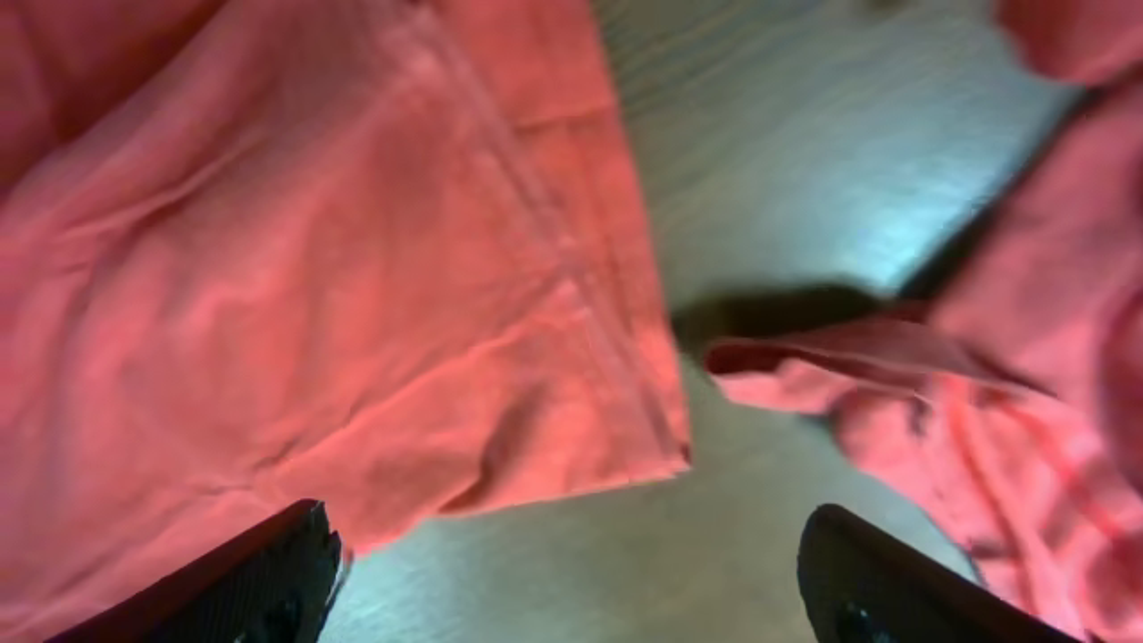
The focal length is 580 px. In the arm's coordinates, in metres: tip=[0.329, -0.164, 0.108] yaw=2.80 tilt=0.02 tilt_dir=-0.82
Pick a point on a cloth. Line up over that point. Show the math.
Cloth: pixel (331, 306)
Spot straight below the gripper: (573, 284)
Gap right in the image ≈ -0.086 m
Gap up in the image ≈ -0.009 m
Image right, in the arm's axes = (cos(yaw), sin(yaw)) = (cos(2.80), sin(2.80)) = (-0.942, 0.335)
Image up, in the arm's axes = (-sin(yaw), cos(yaw)) = (-0.335, -0.942)
Move = gap right · image right + gap up · image up = -0.086 · (-0.942, 0.335) + (-0.009) · (-0.335, -0.942) = (0.084, -0.020) m
Goal = tip + move = (0.329, -0.164) + (0.084, -0.020) = (0.413, -0.184) m
Distance to move = √(0.084² + (-0.020)²) = 0.086 m
Lined up to begin with (within 0.02 m)? 0.086 ≥ 0.02, so no
